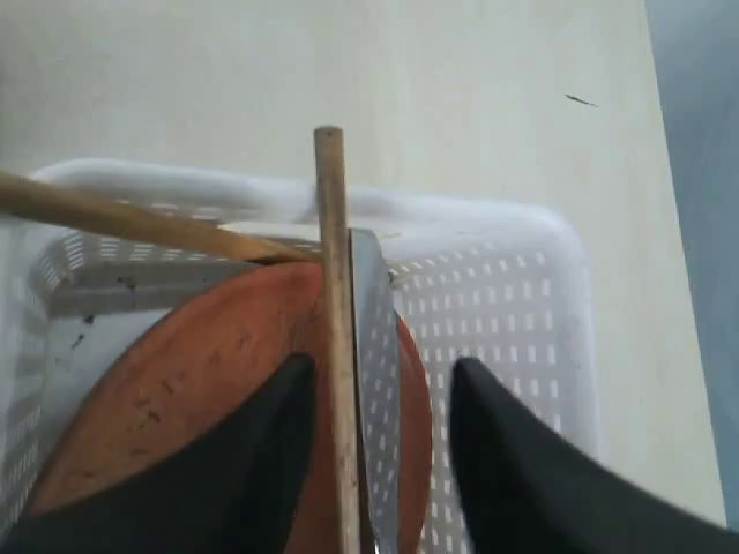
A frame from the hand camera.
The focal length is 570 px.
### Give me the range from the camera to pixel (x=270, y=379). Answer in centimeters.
10 centimeters.

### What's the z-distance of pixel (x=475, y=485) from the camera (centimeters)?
12 centimeters.

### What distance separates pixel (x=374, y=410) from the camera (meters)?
0.18 meters.

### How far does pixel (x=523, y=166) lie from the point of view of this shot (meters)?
0.28 meters.

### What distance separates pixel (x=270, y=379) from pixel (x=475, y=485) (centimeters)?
5 centimeters.

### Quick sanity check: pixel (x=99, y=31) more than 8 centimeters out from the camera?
Yep.

